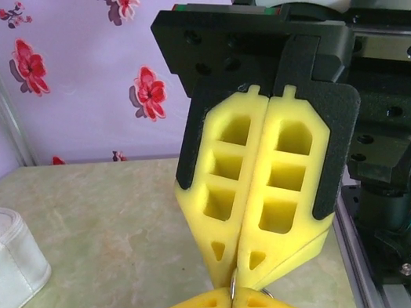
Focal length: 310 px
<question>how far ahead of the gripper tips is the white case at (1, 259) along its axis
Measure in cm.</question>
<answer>17.9cm ahead.</answer>
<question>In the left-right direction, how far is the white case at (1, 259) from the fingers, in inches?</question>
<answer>Roughly 9.9in to the left.</answer>
